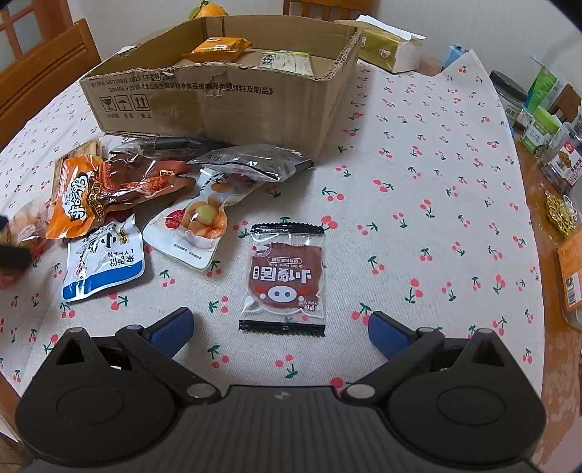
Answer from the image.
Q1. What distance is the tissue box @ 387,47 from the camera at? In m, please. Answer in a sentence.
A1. The distance between the camera and the tissue box @ 387,47 comes out to 0.301 m.

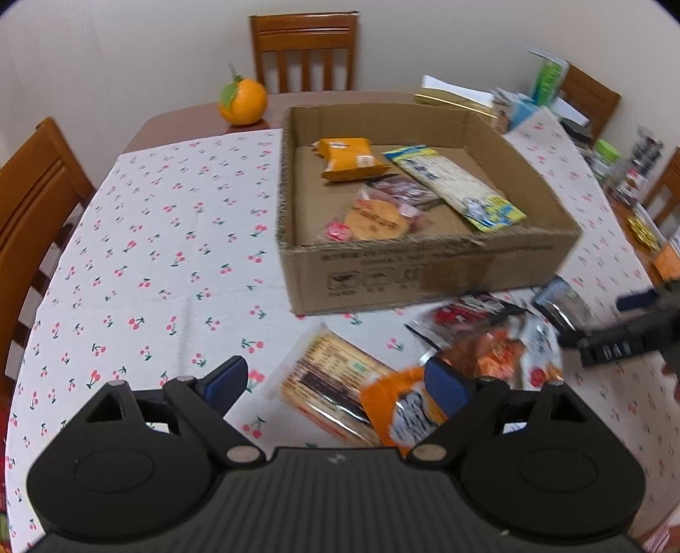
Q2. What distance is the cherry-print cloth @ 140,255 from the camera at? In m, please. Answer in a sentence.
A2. The distance between the camera and the cherry-print cloth @ 140,255 comes out to 0.283 m.

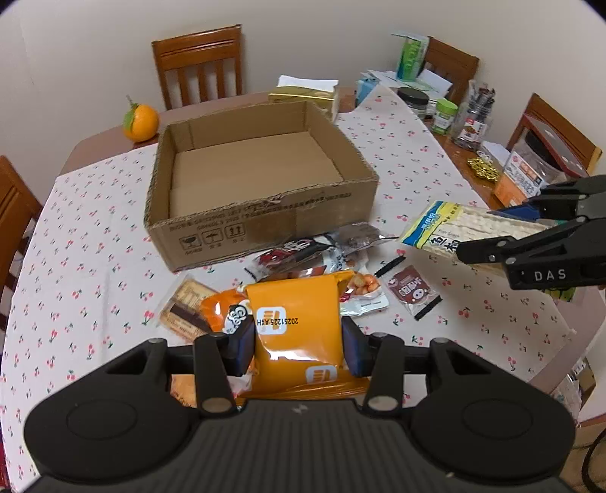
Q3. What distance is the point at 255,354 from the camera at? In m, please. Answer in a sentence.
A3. The distance between the camera and the point at 255,354 comes out to 0.133 m.

